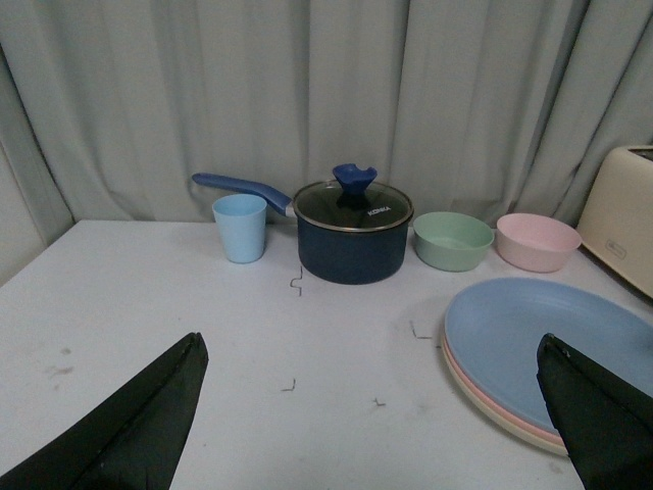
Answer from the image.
What advance is still needed to bring the fingertips level with the blue plate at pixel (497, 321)?
30.2 cm
How should I move, left or right, to get my gripper in line with the blue plate?
Right
